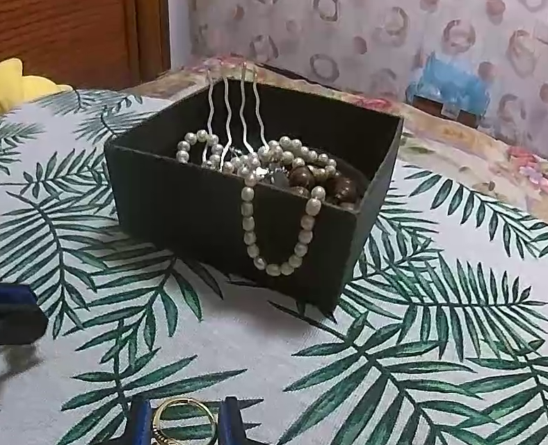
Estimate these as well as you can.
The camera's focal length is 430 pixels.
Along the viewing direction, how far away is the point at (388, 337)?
Close to 18.9 centimetres.

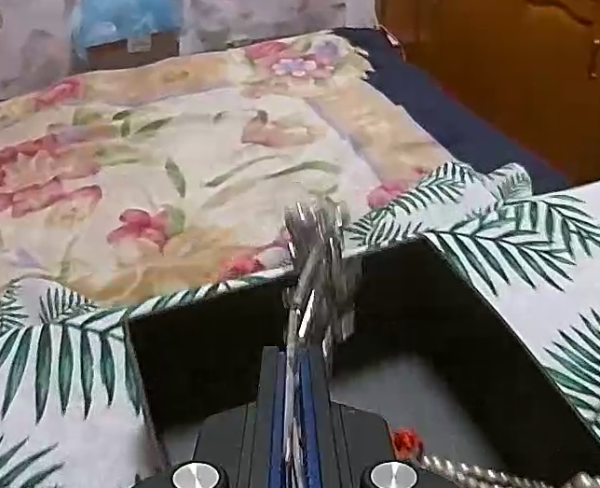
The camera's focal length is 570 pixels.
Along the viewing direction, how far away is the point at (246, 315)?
Close to 21.6 centimetres.

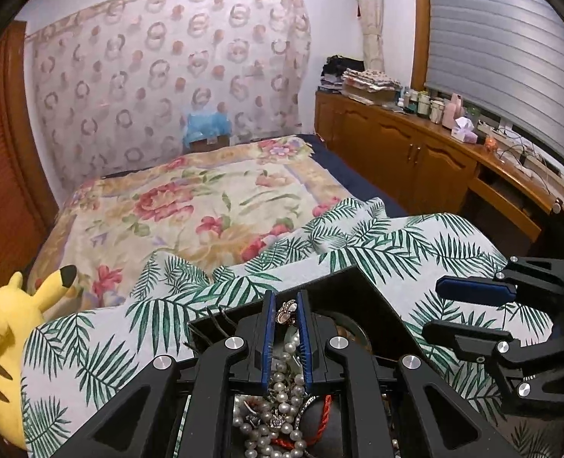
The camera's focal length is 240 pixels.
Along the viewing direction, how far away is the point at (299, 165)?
Close to 109.5 centimetres.

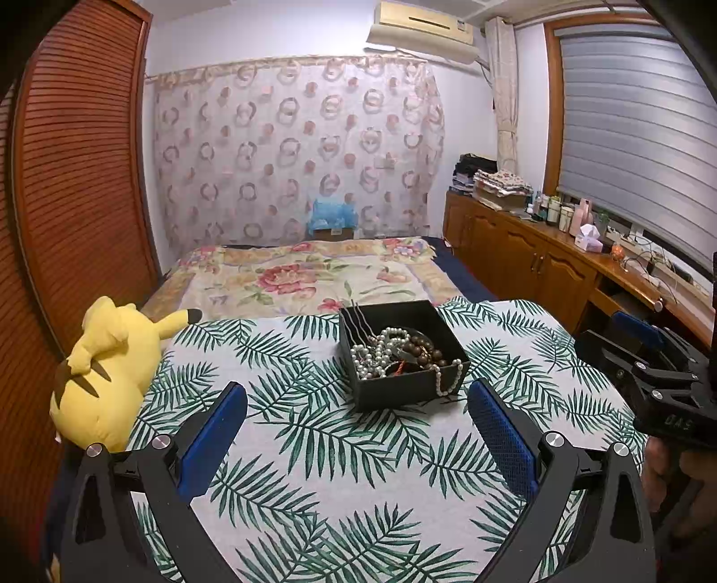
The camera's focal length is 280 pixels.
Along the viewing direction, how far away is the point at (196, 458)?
Close to 6.5 centimetres.

